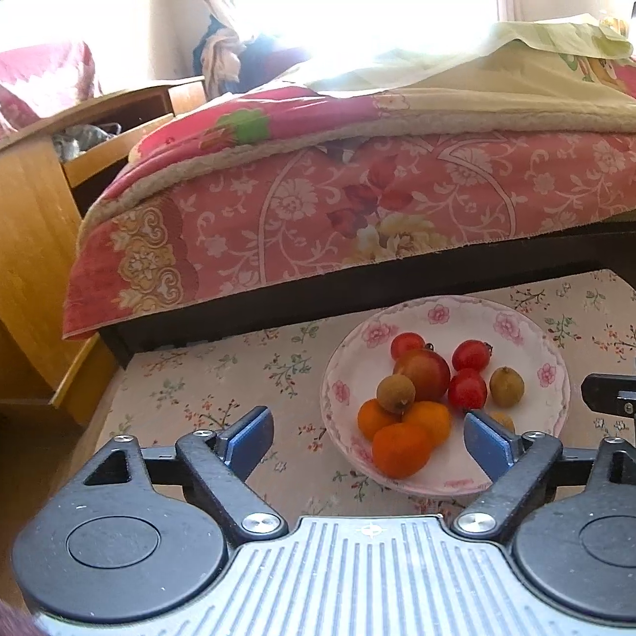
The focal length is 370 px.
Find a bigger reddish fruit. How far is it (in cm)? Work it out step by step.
Location: (423, 374)
Endpoints: (409, 353), (442, 397)
Apparent size = √((442 − 409)² + (397 − 353)²) = 55 px
Real size ≈ 4.0 cm
Distance = focal length × real size / apparent size = 370 × 4.0 / 55 = 26.9 cm
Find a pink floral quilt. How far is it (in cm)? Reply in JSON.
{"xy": [372, 206], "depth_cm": 32.2}
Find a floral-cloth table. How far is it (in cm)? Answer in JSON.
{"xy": [201, 382], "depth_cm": 33.3}
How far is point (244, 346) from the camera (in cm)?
36.2
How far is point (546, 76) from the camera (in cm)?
33.2
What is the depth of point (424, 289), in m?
0.366
